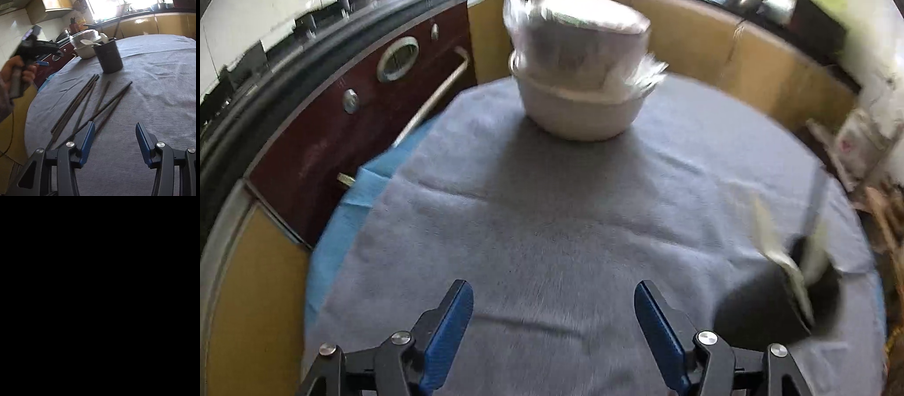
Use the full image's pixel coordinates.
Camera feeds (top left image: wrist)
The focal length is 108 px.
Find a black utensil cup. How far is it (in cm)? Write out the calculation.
Location: (108, 58)
Opposite edges: (98, 60), (119, 52)
Apparent size = √((119 - 98)² + (60 - 52)²) = 22 px
Actual size ≈ 6.9 cm
Distance = focal length × actual size / apparent size = 108 × 6.9 / 22 = 33.9 cm
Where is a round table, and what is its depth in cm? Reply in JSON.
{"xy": [174, 86], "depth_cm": 21.5}
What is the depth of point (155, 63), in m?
0.313
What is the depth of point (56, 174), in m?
0.141
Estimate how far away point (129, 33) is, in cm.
108.1
